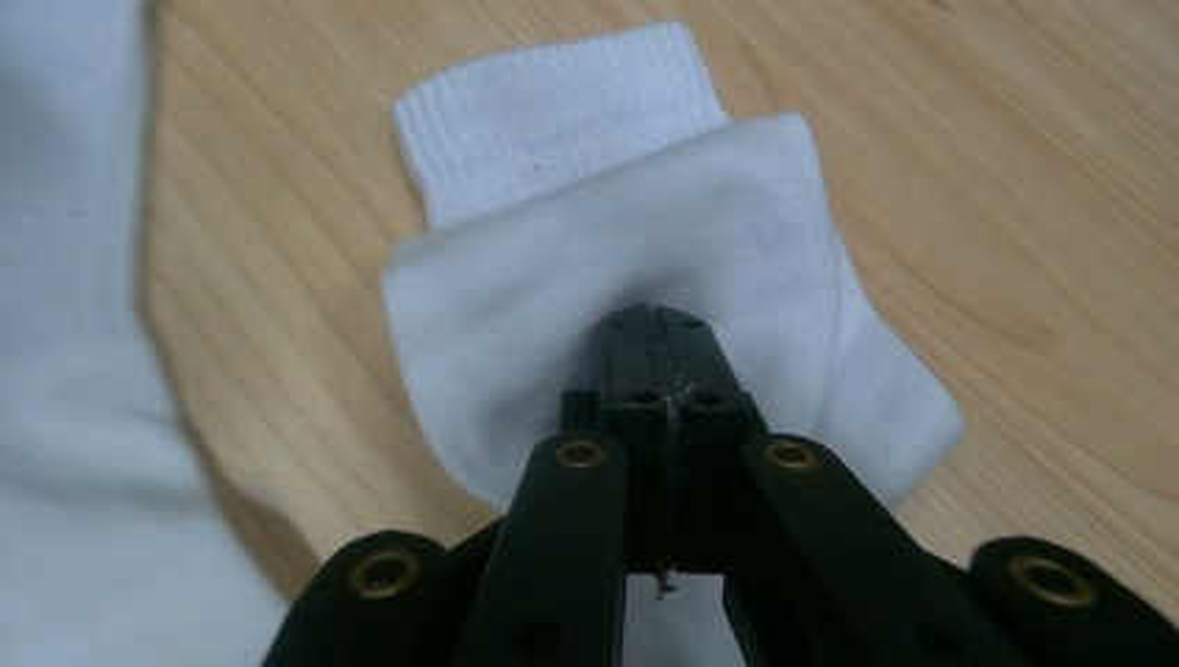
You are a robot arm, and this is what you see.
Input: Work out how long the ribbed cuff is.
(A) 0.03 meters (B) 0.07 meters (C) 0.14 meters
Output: (B)
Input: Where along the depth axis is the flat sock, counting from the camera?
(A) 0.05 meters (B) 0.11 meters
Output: (B)
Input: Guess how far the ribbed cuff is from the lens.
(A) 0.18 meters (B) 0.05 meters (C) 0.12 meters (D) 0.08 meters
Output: (C)
